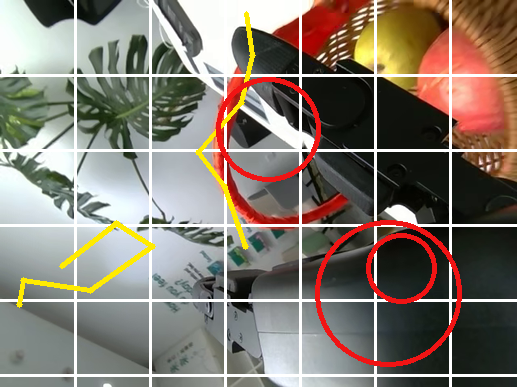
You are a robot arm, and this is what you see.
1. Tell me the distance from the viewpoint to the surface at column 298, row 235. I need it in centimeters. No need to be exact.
406
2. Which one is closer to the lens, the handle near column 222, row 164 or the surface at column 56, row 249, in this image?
handle near column 222, row 164
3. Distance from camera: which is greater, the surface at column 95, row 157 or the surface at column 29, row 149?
surface at column 95, row 157
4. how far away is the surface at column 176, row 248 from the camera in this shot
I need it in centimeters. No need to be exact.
330
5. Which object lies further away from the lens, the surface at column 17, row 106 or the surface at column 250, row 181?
surface at column 250, row 181
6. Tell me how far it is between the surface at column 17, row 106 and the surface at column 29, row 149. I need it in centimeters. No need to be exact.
94
